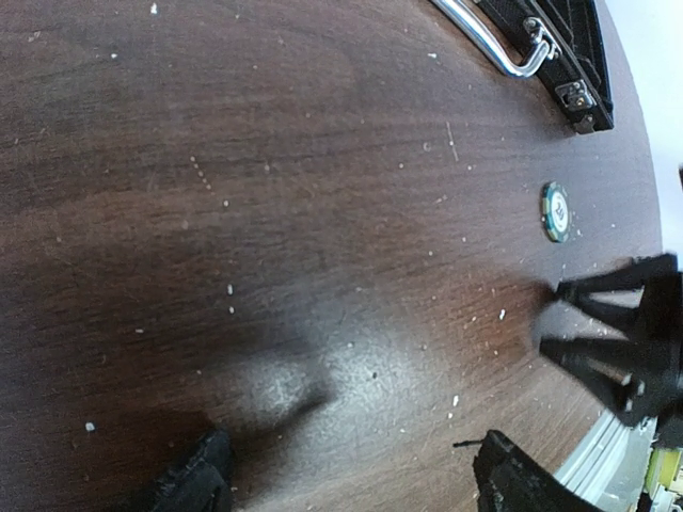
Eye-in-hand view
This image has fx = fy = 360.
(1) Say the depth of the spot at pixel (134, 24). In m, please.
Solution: 0.079
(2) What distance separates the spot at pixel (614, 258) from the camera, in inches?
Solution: 11.2
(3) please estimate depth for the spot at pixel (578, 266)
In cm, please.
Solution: 22.8
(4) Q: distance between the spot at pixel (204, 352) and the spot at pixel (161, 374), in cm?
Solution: 1.4
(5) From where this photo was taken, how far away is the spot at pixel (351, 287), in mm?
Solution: 121
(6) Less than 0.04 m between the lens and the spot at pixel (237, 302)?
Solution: no
